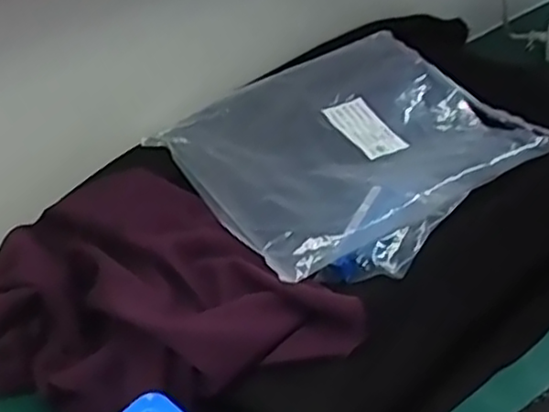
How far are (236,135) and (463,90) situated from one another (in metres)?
0.208

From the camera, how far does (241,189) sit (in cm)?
51.6

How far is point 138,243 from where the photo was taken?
0.460m

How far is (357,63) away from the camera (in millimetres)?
630

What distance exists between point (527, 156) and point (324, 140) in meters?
0.157

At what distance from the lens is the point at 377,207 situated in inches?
19.15

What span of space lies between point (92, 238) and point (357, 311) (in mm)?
182

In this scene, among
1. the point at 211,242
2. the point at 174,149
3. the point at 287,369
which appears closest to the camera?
the point at 287,369

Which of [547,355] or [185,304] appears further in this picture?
[547,355]

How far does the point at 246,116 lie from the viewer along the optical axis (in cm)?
56.4

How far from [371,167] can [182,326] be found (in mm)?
208

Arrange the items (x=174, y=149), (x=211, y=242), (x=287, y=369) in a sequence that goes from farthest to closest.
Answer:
(x=174, y=149), (x=211, y=242), (x=287, y=369)

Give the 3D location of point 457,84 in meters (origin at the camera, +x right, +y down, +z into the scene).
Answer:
(0.155, -0.103, 0.615)

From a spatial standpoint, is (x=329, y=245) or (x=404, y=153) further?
(x=404, y=153)

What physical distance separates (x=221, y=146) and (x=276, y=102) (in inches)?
2.83

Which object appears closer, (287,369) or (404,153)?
(287,369)

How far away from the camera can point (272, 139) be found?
1.835 feet

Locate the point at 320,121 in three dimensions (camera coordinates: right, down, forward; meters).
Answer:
(0.037, -0.068, 0.583)

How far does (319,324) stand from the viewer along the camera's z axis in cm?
42.3

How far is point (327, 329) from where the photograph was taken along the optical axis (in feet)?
1.382

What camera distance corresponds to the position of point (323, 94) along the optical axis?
1.954 feet

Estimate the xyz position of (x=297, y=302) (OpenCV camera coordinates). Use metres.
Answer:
(0.014, 0.057, 0.427)

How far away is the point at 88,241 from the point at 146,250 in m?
0.048
